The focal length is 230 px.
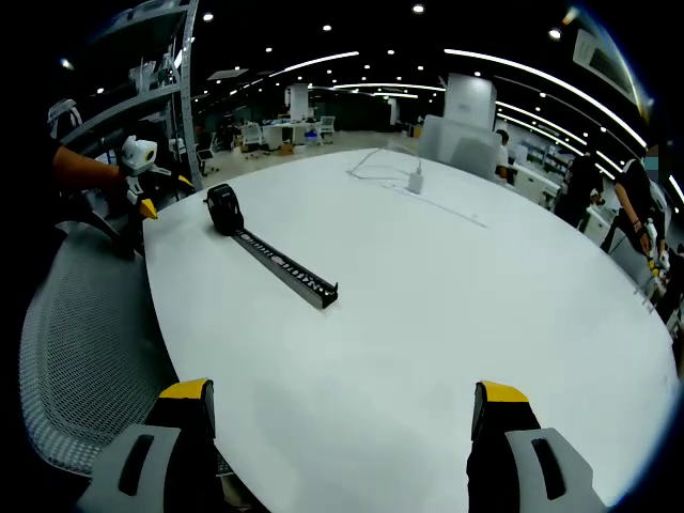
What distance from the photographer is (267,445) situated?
130 mm

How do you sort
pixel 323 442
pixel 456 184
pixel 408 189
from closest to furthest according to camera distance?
pixel 323 442 < pixel 408 189 < pixel 456 184

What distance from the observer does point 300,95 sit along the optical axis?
153.40 inches

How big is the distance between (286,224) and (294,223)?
0.041 ft

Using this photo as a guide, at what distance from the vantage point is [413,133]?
4069 millimetres

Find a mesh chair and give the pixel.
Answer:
[87, 354]

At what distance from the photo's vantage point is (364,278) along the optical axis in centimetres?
27.1

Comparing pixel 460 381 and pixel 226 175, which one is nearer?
pixel 460 381

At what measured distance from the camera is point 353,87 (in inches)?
161.49

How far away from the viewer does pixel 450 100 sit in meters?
2.769

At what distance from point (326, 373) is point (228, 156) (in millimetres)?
4932

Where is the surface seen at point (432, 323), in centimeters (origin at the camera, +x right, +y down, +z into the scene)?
(9.1, 5.5, 22.1)

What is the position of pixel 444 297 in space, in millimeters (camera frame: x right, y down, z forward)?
(116, 31, 248)

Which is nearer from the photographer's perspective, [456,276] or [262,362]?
[262,362]

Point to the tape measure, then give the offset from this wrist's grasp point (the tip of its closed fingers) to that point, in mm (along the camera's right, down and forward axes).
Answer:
(222,206), offset (-216, -173, 213)

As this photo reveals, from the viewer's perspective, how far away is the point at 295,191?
0.463 m

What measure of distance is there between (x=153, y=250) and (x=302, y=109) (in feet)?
17.380

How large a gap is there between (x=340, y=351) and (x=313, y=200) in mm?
319

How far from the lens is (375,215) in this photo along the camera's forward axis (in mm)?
387
